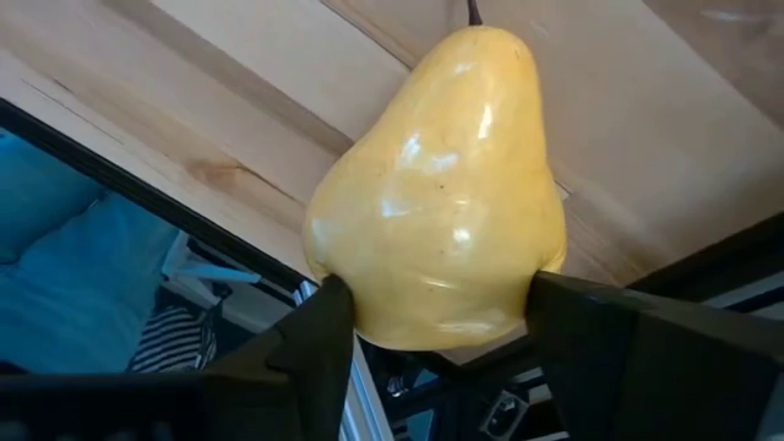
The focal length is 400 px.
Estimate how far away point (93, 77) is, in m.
0.13
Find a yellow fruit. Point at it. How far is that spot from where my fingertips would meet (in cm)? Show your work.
Where the fingertips would meet: at (438, 289), depth ≈ 10.9 cm
Yellow fruit: at (434, 224), depth ≈ 9.3 cm
Ahead = object depth − fingertip depth = 9.3 − 10.9 = -1.6 cm
Right of the fingertips ≈ -0.2 cm
Down from the fingertips ≈ -1.8 cm
Distance = √(ahead² + right² + down²) = √((-1.6)² + (-0.2)² + (-1.8)²) = 2.4 cm
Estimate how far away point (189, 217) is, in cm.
16.9
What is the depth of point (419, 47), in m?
0.11
